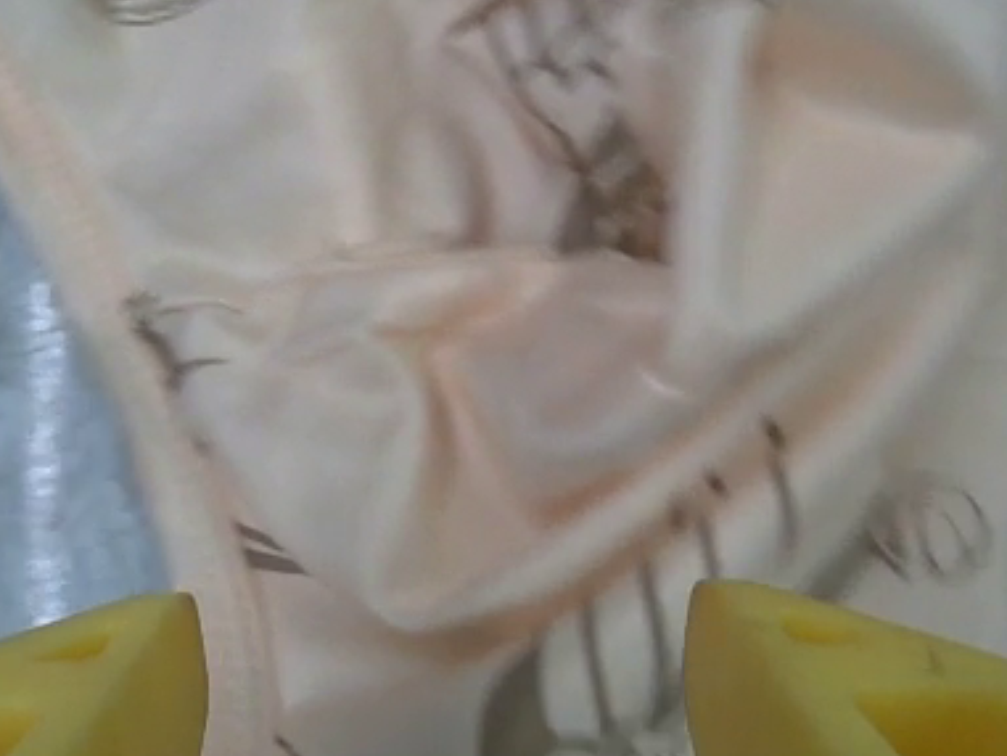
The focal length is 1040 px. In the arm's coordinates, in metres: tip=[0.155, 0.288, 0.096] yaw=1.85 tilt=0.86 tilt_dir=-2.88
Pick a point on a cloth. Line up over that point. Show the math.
Cloth: at (492, 46)
Going straight down, the gripper lands at: (436, 662)
Error right in the picture ≈ 0.010 m
Error up in the picture ≈ 0.098 m
Picture right, in the arm's axes = (cos(yaw), sin(yaw)) = (cos(1.85), sin(1.85)) = (-0.276, 0.961)
Picture up, in the arm's axes = (-sin(yaw), cos(yaw)) = (-0.961, -0.276)
Move = error right × picture right + error up × picture up = 0.010 × (-0.276, 0.961) + 0.098 × (-0.961, -0.276) = (-0.097, -0.017) m
Goal = tip + move = (0.155, 0.288) + (-0.097, -0.017) = (0.058, 0.271) m
Length of the move = √((-0.097)² + (-0.017)²) = 0.098 m
Lined up before moving (within 0.02 m)? 0.098 ≥ 0.02, so no
